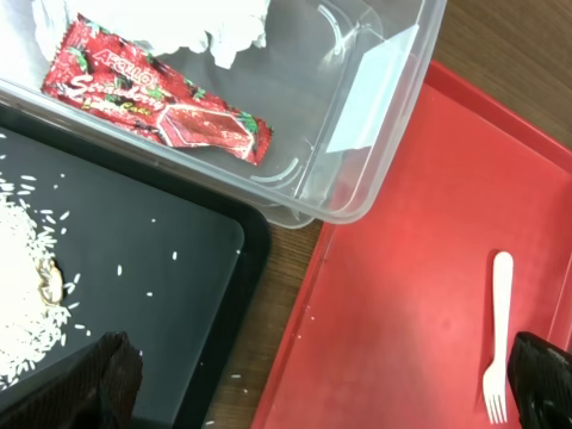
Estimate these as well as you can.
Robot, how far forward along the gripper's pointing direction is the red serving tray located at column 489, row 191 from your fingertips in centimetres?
26.8
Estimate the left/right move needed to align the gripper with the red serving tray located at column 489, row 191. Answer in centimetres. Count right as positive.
15.5
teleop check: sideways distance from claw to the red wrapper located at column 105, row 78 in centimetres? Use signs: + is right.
-13.4
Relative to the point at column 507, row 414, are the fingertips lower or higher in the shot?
higher
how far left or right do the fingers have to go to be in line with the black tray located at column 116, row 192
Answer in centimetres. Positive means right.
-13.3
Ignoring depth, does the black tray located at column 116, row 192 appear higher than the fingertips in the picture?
yes
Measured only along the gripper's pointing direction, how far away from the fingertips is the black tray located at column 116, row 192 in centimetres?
15.7
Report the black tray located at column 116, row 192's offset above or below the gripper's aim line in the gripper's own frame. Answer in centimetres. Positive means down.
2.3
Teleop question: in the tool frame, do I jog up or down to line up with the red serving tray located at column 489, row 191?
down
